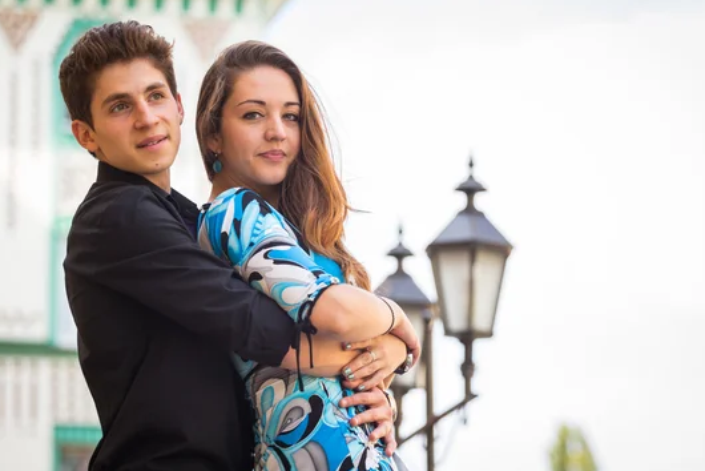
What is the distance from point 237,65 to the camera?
508 centimetres

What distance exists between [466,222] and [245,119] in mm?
6189

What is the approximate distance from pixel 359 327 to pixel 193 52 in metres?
22.8

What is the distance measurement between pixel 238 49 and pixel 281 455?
3.70 feet

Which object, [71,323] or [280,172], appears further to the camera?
[71,323]

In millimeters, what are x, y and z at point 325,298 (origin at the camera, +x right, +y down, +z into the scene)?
(-54, 126, 4397)

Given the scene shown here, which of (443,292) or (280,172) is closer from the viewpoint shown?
(280,172)

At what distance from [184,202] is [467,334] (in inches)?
236

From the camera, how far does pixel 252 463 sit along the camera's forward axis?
14.8ft

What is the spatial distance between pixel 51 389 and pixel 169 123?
21.5m

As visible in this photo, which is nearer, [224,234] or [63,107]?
[224,234]

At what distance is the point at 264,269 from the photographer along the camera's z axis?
4.41 meters

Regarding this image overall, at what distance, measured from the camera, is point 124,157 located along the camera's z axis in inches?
183

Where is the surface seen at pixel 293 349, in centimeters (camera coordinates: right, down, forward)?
(-12, 23, 439)

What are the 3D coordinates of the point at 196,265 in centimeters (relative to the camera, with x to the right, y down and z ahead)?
(-31, 6, 435)

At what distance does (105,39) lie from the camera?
4626mm

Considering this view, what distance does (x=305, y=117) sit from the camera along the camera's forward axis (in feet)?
16.5

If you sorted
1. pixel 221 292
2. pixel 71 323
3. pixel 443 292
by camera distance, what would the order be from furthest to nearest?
pixel 71 323, pixel 443 292, pixel 221 292

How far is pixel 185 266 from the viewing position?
435 cm

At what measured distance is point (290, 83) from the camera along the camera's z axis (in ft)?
16.6

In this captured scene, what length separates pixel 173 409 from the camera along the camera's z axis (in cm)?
435

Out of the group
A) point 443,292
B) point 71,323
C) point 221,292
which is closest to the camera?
point 221,292

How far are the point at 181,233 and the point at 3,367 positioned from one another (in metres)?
21.7
